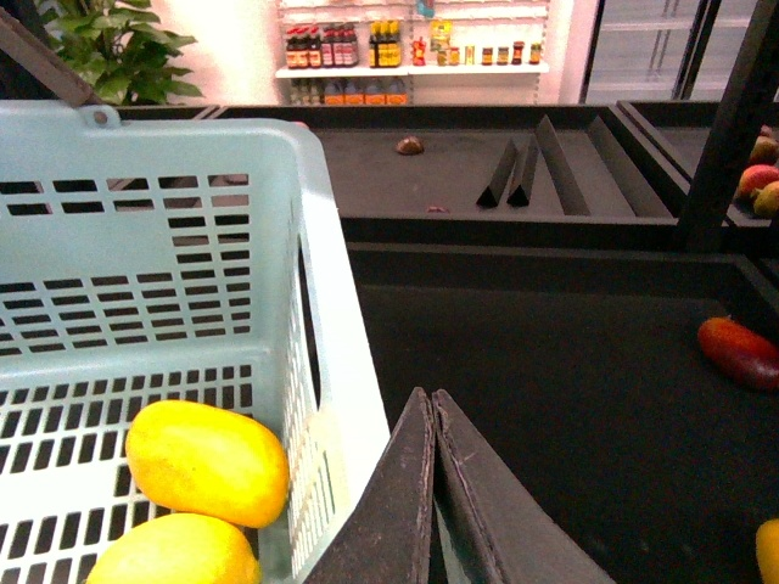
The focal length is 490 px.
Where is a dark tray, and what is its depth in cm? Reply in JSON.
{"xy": [699, 453], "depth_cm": 54.7}
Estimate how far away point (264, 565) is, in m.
0.295
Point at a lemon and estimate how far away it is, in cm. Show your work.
Pixel: (179, 548)
Edge pixels: (108, 548), (250, 548)
Span in pixels = 250 − 108 = 142 px
Real span ≈ 7.5 cm
Depth = focal length × real span / span in pixels = 490 × 7.5 / 142 = 25.9 cm
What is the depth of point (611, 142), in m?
1.234
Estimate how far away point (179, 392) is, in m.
0.382
